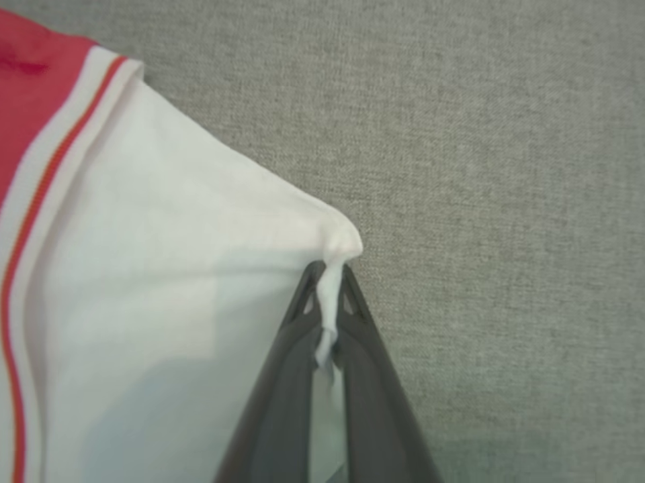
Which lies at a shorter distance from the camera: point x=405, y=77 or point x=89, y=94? Point x=89, y=94.
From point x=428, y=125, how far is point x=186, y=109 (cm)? 7.7 cm.
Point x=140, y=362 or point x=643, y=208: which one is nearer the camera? Point x=140, y=362.
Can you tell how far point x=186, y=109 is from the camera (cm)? 10.0 cm.
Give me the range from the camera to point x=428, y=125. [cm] 10.9 cm.
